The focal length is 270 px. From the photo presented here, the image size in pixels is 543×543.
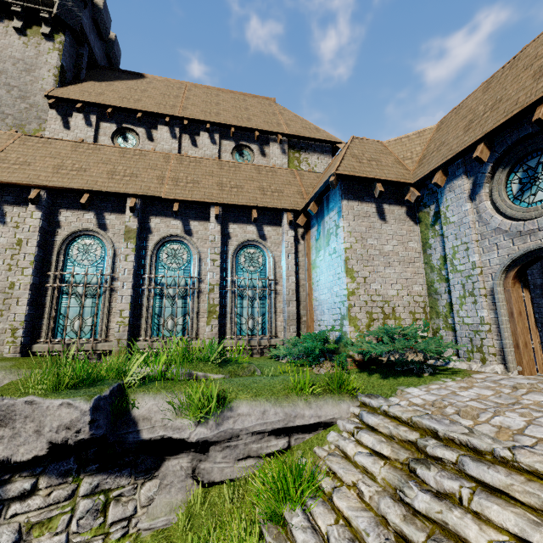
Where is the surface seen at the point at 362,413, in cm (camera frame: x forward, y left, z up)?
(557, -187, -292)

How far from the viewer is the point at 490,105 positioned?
25.1 feet

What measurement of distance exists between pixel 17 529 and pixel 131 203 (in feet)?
28.2

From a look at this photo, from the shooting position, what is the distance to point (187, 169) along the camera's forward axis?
12.0 metres

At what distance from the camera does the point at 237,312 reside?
35.0 feet

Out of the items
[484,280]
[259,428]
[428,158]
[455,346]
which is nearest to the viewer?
[259,428]

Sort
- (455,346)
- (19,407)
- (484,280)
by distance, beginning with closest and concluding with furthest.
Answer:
1. (19,407)
2. (455,346)
3. (484,280)

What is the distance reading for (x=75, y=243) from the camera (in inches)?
384

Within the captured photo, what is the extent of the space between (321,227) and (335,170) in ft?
8.17

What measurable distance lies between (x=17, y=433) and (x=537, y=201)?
36.5 feet

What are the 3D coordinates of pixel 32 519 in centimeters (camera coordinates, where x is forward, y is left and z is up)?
(426, 375, -390)

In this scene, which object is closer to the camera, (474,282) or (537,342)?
(537,342)

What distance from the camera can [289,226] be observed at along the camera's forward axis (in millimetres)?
11320

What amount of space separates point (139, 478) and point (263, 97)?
2212cm

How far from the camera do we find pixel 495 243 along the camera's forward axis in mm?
6984

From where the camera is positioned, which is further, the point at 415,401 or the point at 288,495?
the point at 415,401

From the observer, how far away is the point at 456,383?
6.21m

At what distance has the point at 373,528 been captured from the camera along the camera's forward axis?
11.6 ft

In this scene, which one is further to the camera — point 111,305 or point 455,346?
point 111,305

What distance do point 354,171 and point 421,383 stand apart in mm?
6580

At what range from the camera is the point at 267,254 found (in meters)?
11.3

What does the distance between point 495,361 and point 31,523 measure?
9864 mm

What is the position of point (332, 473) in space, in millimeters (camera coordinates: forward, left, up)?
(4809, -1074, -3569)
